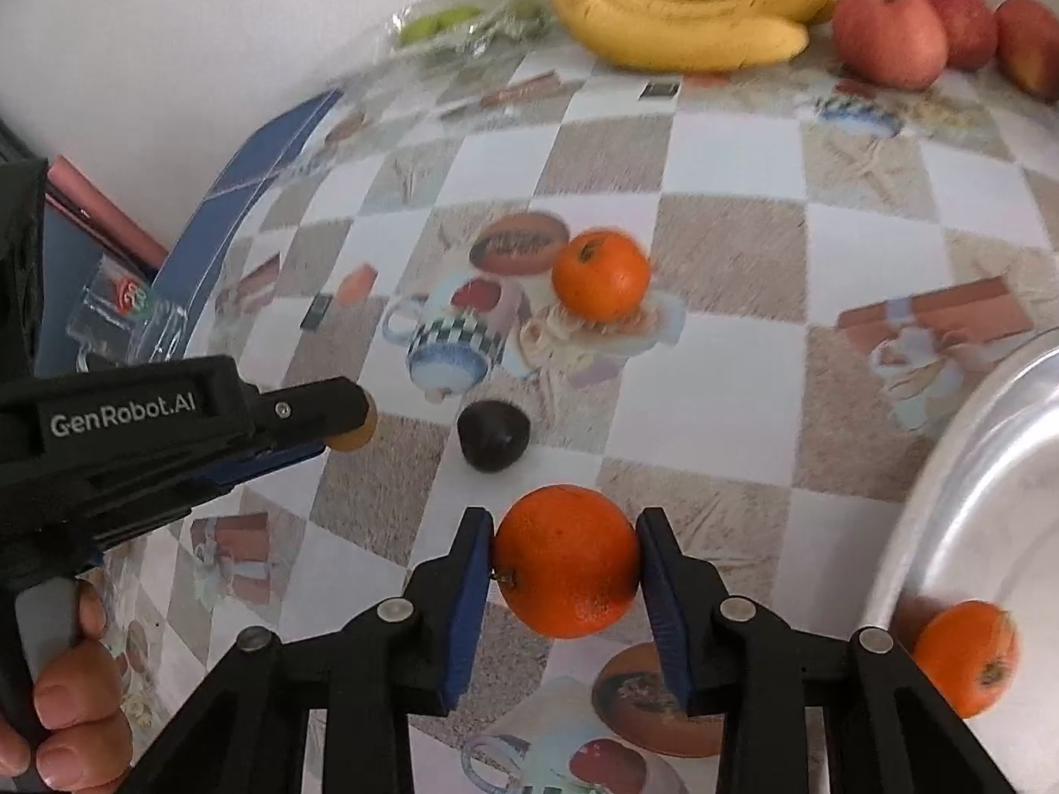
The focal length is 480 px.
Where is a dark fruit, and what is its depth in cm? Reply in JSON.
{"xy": [493, 434], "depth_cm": 16.6}
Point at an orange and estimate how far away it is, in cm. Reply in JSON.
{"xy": [566, 570], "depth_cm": 10.3}
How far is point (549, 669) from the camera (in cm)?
14.3
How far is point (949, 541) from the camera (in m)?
0.11
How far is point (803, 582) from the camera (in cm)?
12.8
